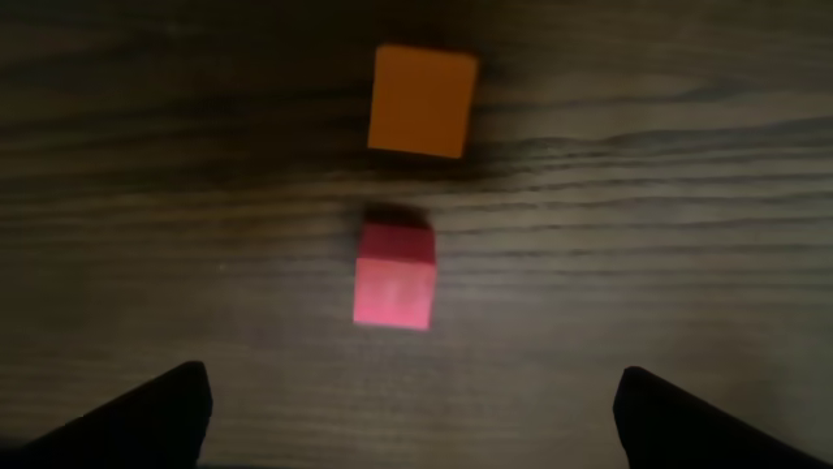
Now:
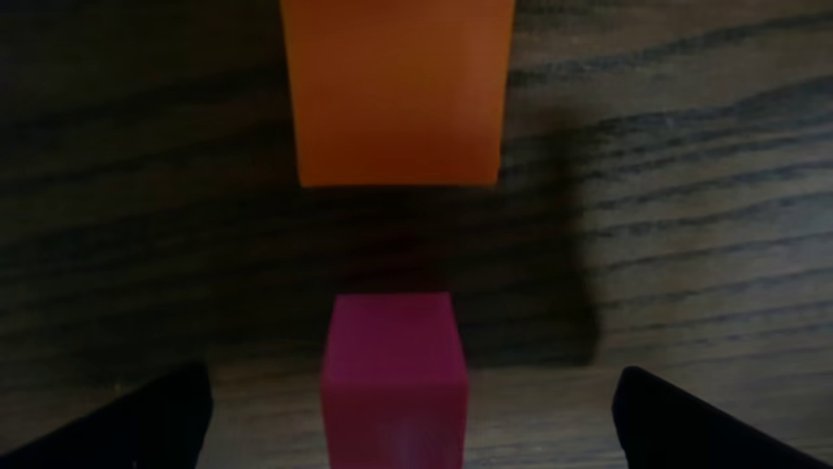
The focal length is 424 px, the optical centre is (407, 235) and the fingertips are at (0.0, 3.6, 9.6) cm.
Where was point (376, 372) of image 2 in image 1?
[385, 257]
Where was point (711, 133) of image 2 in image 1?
[594, 152]
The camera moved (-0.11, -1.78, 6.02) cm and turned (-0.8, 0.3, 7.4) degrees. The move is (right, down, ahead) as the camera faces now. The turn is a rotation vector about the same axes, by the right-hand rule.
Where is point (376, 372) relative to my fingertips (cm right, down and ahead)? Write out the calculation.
Match in image 1: (385, 257)
Lens distortion: small
With the camera's turn undone = (385, 257) rotated by (0.8, -0.3, -7.4) degrees = (385, 254)
Disparity in y = 254 - 372 = -118 px
Pixels from centre = 254 - 235 = 19 px
Depth = (focal length * move down - pixels from centre * move ahead) / disparity = (424 * (-1.78) - 19 * 6.02) / (-118) = (-754.72 - 114.38) / (-118) = -869.1 / (-118) = 7.4 cm
Right of the camera = (x - centre x) * depth / focal length = (376 - 407) * 7.4 / 424 = -0.5 cm
Down from the camera = (y - centre y) * depth / focal length = (372 - 235) * 7.4 / 424 = 2.4 cm
Offset = (right, down, depth) - fingertips = (-0.5, 2.4, 7.4) - (0.0, 3.6, 9.6) = (-0.5, -1.2, -2.2) cm
Is that point where the fingertips would close? no
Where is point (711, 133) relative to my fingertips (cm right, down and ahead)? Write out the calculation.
Match in image 1: (594, 152)
Lens distortion: small
With the camera's turn undone = (594, 152) rotated by (0.8, -0.3, -7.4) degrees = (579, 123)
Disparity in x = 579 - 711 = -132 px
Pixels from centre = 579 - 407 = 172 px
Depth = (focal length * move right - pixels from centre * move ahead) / disparity = (424 * (-0.11) - 172 * 6.02) / (-132) = (-46.64 - 1035.44) / (-132) = -1082.08 / (-132) = 8.2 cm
Right of the camera = (x - centre x) * depth / focal length = (711 - 407) * 8.2 / 424 = 5.9 cm
Down from the camera = (y - centre y) * depth / focal length = (133 - 235) * 8.2 / 424 = -2.0 cm
Offset = (right, down, depth) - fingertips = (5.9, -2.0, 8.2) - (0.0, 3.6, 9.6) = (5.9, -5.6, -1.4) cm
Is that point where the fingertips would close? no
